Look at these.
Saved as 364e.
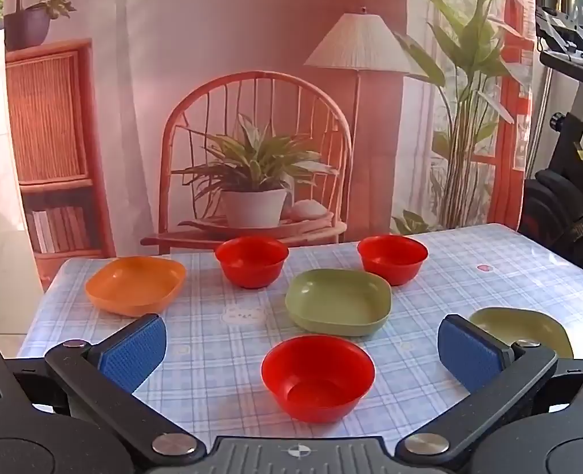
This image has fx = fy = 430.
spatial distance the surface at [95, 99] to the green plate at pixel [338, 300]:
59.7 cm
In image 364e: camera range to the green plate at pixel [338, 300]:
60.7 cm
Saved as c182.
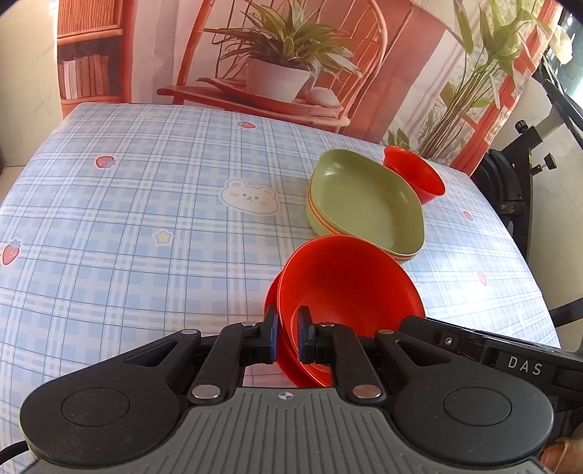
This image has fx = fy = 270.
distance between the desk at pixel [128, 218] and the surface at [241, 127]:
23.7 cm
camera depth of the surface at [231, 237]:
26.1 cm
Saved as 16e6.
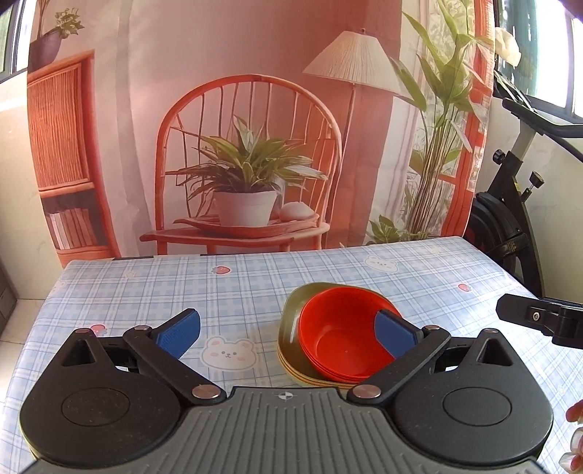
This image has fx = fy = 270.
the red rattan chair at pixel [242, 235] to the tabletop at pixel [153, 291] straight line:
28.8 cm
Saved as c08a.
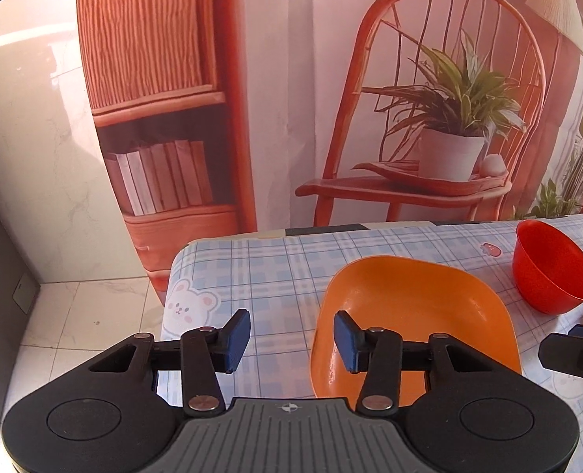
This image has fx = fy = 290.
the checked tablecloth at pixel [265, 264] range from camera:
25.9 cm
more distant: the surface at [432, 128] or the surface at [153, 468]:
the surface at [432, 128]
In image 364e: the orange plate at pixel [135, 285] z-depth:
64.5 cm
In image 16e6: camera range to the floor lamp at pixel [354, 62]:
46.6 cm
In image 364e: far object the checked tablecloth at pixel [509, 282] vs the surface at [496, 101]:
the surface at [496, 101]
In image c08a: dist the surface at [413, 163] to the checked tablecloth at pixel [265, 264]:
29.9 cm
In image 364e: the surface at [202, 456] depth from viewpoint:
5.9 cm
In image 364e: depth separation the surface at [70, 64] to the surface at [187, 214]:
19.1 cm
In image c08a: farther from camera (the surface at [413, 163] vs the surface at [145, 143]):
the surface at [413, 163]
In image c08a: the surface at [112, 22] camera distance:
22.2 cm
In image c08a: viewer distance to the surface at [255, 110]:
33.3 cm
